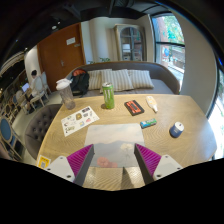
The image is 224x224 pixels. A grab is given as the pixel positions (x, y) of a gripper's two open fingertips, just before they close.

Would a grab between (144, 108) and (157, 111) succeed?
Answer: No

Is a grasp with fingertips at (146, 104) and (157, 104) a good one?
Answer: Yes

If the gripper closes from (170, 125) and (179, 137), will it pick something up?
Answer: Yes

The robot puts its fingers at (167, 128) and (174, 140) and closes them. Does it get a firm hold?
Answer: No

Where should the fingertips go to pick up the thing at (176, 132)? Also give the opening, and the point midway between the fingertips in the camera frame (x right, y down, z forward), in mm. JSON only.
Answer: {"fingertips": [[169, 126], [181, 135]], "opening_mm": 89, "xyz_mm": [320, 95, 344]}

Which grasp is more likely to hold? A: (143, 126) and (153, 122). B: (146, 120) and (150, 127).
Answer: B

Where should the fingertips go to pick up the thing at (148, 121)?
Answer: [[146, 119], [151, 129]]

